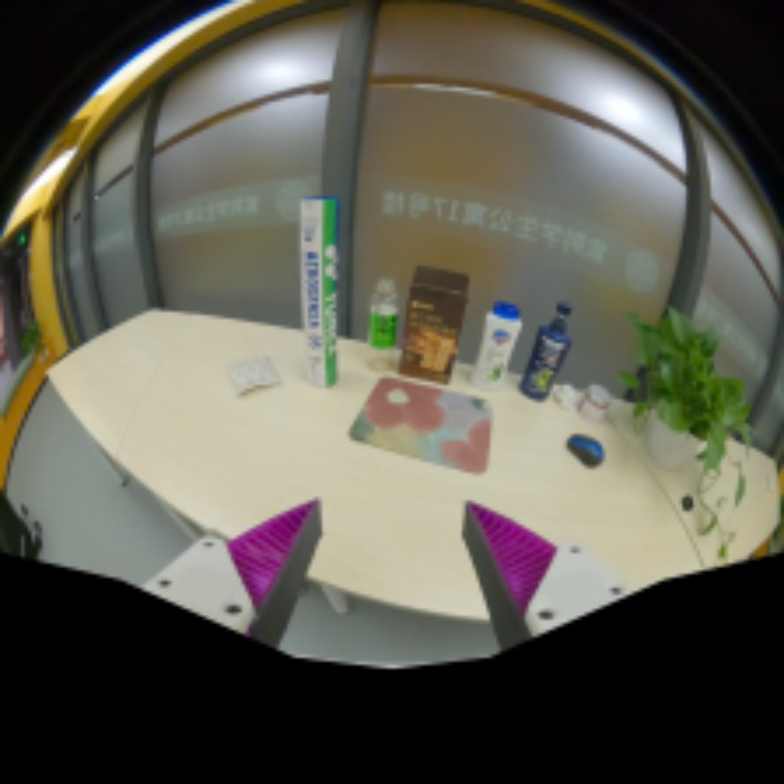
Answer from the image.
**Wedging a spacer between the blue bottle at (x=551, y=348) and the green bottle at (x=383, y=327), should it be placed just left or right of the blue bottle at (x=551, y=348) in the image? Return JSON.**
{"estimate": "left"}

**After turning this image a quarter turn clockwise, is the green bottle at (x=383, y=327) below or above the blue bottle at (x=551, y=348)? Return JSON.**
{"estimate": "above"}

